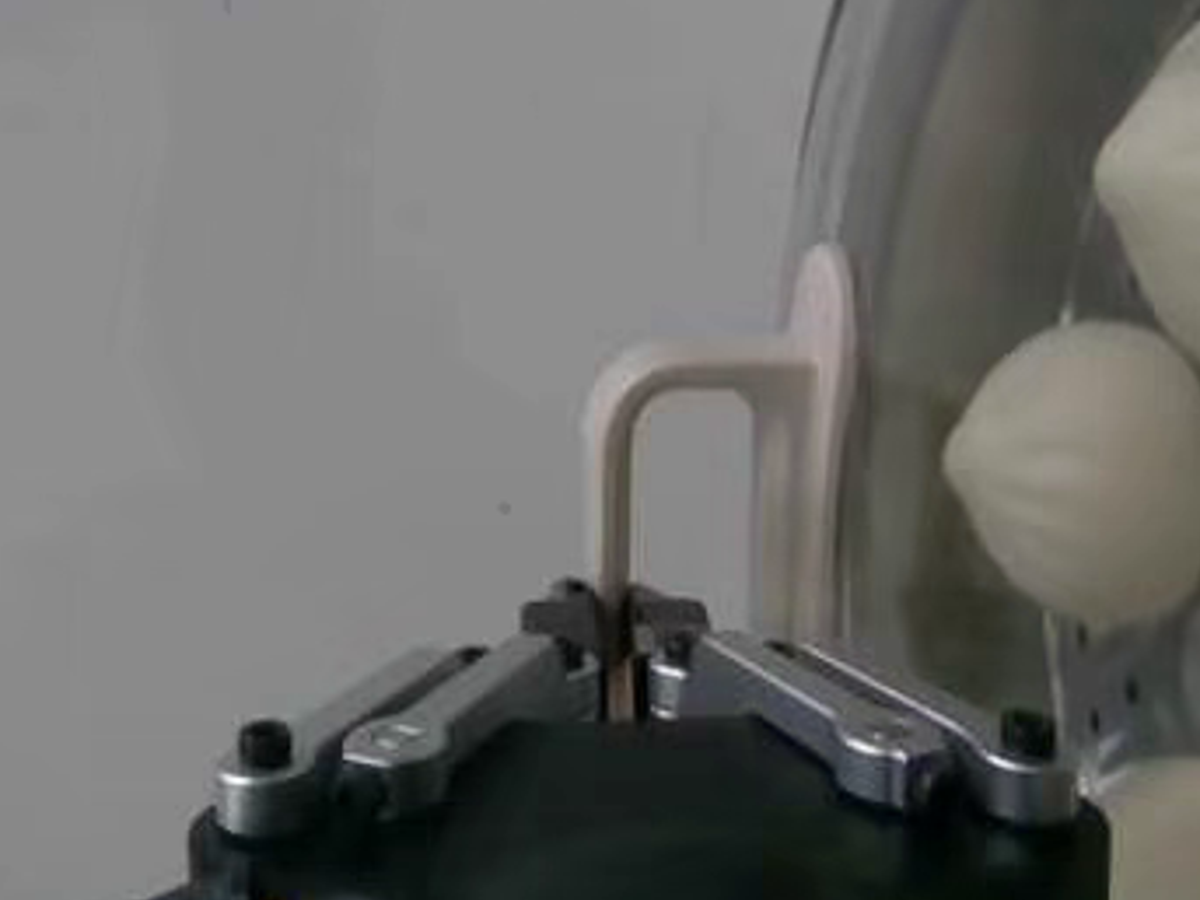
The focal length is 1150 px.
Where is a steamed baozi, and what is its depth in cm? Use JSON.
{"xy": [1086, 471], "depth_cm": 27.2}
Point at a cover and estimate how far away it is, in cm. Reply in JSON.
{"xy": [1166, 246], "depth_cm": 22.5}
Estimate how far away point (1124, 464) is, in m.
0.27
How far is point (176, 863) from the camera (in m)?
0.56
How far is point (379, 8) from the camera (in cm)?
51.3
